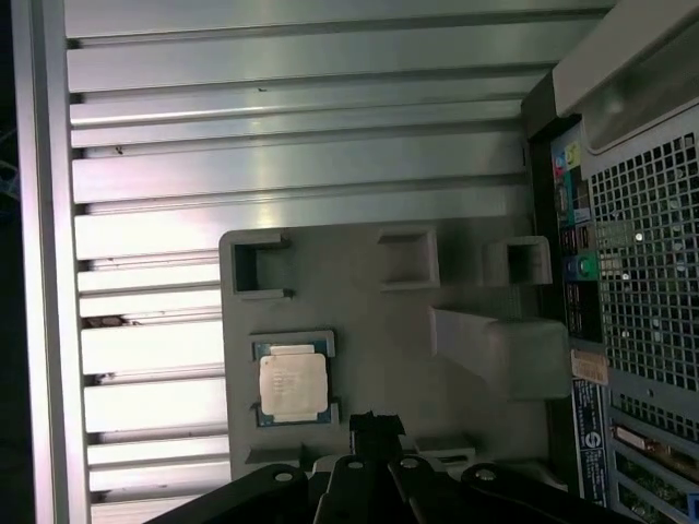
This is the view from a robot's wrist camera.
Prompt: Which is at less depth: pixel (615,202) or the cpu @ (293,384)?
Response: Pixel (615,202)

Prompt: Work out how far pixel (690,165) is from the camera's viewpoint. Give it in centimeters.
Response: 17.9 centimetres

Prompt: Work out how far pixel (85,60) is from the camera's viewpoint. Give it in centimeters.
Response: 30.2 centimetres

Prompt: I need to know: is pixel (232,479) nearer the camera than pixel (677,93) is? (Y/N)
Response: N

